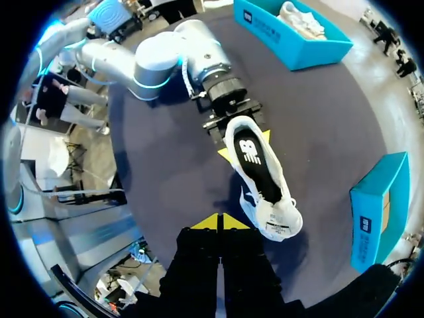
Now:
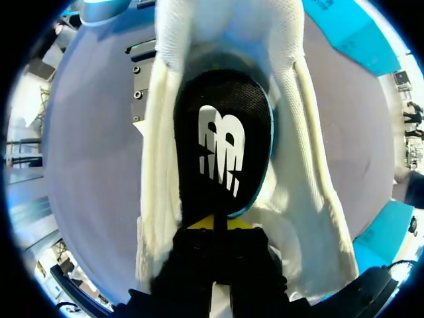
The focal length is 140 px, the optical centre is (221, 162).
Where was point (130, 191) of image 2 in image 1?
[211, 181]
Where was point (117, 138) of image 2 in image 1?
[199, 160]
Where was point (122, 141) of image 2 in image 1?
[203, 161]
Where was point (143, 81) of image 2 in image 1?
[215, 137]
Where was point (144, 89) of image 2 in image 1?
[216, 140]
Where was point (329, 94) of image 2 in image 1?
[290, 109]
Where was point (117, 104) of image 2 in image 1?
[194, 145]
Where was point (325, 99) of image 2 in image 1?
[287, 114]
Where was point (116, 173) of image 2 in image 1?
[202, 175]
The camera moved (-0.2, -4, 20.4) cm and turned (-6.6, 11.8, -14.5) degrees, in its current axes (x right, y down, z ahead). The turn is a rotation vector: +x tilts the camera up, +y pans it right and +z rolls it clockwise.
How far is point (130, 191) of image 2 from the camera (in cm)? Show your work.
Match in image 1: (211, 181)
Lens distortion: too large to triangulate
Estimated depth ≈ 12.3 cm
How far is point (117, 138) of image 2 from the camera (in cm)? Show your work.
Match in image 1: (199, 160)
Lens distortion: too large to triangulate
Estimated depth ≈ 11.8 cm
